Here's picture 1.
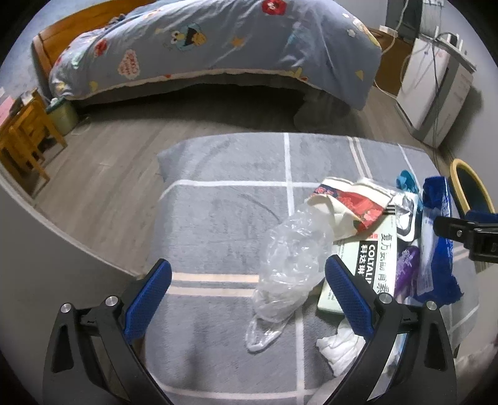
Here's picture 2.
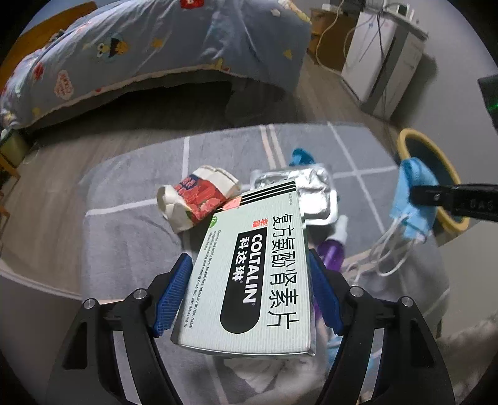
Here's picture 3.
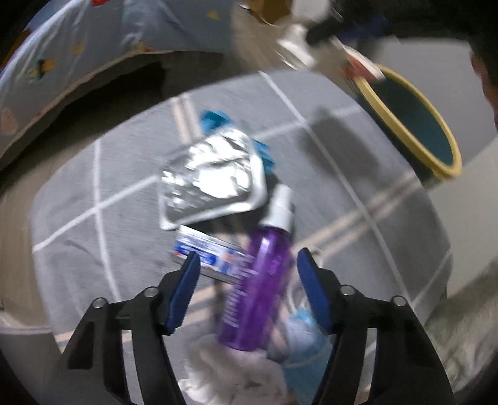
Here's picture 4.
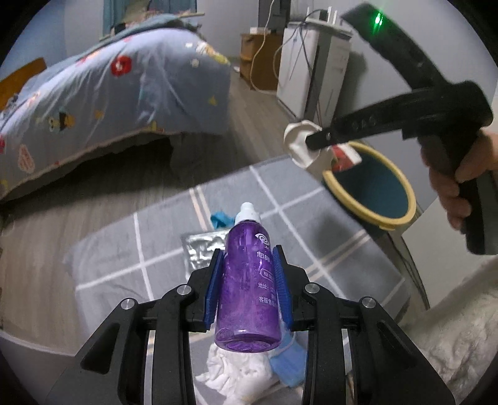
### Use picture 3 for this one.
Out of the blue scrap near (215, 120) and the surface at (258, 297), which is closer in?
surface at (258, 297)

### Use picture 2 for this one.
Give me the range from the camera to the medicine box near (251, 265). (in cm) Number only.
9.7

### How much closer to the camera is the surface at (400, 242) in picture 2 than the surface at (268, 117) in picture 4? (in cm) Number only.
84.2

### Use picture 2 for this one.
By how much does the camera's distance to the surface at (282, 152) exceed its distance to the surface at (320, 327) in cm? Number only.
11.0

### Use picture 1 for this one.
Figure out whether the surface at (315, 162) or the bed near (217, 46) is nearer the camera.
surface at (315, 162)

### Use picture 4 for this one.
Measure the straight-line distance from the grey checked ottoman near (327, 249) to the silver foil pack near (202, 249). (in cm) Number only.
19.7

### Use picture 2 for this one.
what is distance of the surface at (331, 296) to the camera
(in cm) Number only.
7.1

